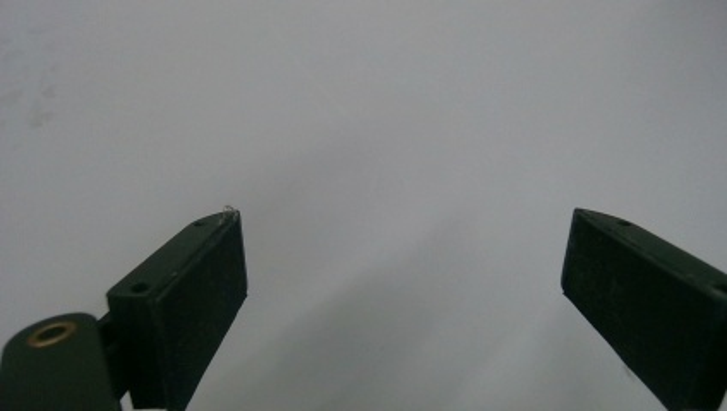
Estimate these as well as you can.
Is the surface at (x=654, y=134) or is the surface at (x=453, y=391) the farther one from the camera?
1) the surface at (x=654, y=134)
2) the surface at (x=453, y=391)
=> 1)
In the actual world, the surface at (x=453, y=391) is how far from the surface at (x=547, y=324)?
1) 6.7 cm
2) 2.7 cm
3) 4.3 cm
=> 3)
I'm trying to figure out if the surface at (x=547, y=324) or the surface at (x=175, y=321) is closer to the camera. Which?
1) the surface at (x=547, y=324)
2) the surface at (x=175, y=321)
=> 2)
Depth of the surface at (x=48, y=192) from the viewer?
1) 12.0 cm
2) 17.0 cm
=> 2)
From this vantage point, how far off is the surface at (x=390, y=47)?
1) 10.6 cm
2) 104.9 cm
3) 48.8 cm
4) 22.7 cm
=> 4)
